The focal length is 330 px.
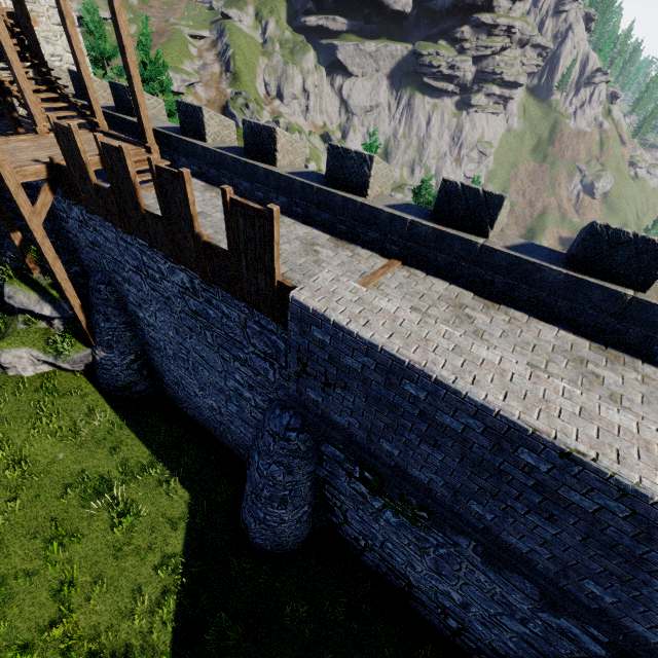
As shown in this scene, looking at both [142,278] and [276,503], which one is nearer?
[276,503]

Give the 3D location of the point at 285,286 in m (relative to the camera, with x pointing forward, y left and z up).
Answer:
(5.55, 0.74, 0.72)

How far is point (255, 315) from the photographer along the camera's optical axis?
22.0 ft

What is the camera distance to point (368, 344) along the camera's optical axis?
4.45 m

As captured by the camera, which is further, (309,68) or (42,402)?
(309,68)

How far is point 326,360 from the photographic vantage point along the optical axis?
520 centimetres

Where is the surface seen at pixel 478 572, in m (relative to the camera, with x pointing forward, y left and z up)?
(6.48, -2.95, -4.79)

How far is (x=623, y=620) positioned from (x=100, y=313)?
14338 mm

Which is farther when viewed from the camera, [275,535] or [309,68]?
[309,68]

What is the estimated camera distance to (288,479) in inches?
322

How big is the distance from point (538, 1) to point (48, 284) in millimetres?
116198

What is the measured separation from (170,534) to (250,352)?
674cm

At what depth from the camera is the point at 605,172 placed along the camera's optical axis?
7838 cm

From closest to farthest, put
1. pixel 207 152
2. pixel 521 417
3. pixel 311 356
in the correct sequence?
pixel 521 417 < pixel 311 356 < pixel 207 152

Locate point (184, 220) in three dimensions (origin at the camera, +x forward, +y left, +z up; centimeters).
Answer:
(643, 282, 212)

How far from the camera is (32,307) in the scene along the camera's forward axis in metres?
12.0

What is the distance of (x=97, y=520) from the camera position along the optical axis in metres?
9.67

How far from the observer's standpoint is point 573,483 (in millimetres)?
3580

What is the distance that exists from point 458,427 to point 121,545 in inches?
411

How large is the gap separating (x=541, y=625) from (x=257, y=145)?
12642 millimetres

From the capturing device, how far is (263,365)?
298 inches

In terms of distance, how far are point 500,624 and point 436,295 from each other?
23.4 ft

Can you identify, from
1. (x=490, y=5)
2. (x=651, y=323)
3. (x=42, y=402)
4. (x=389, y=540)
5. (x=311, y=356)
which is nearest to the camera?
(x=311, y=356)
